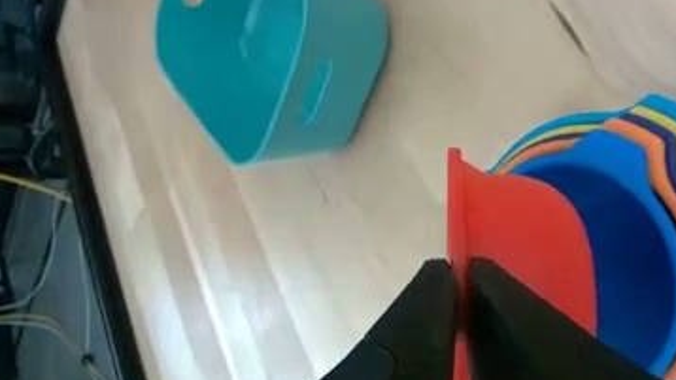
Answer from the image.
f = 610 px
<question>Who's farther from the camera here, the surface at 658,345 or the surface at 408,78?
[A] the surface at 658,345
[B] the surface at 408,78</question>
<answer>B</answer>
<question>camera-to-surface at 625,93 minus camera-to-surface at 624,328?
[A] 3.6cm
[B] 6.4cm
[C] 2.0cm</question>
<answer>B</answer>
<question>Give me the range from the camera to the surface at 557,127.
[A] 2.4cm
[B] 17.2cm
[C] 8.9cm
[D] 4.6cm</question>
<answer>B</answer>
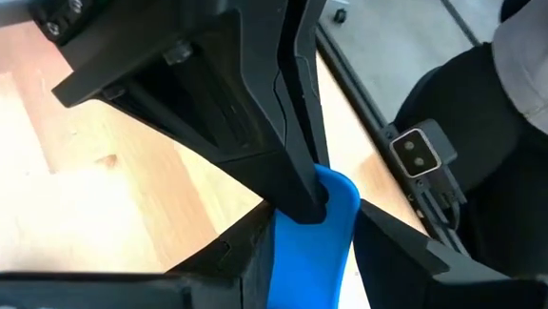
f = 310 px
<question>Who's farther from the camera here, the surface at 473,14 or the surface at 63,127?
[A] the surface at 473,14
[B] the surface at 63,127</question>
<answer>A</answer>
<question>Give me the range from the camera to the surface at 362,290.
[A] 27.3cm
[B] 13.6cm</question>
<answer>A</answer>
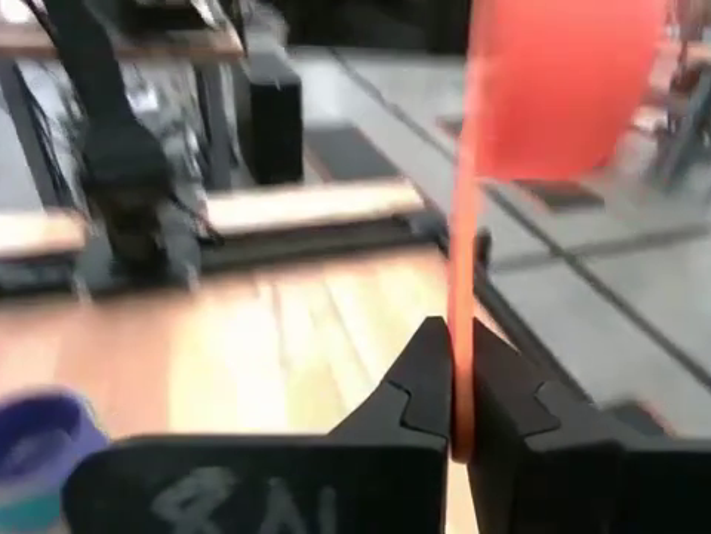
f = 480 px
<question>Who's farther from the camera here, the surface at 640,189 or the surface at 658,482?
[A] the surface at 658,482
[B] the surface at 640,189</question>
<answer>B</answer>
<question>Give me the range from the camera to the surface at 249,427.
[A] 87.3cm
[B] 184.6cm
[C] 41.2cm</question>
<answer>C</answer>
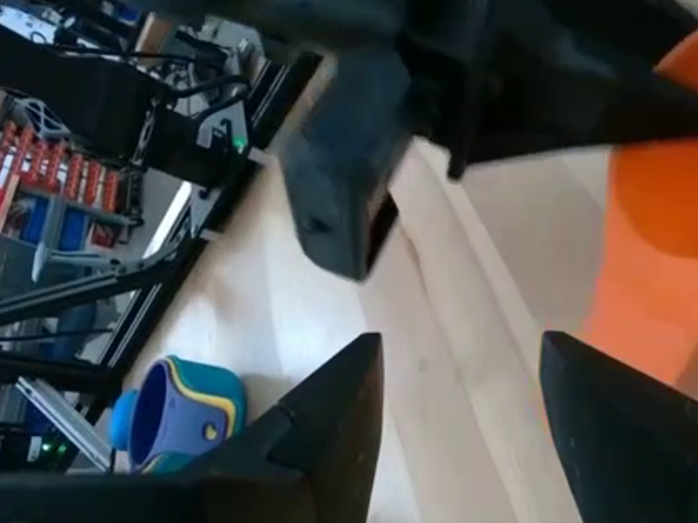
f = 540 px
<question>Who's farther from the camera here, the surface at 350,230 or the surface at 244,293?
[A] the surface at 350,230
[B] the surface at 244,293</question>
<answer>B</answer>
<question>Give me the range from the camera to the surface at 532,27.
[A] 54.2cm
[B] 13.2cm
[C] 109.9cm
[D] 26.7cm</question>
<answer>B</answer>
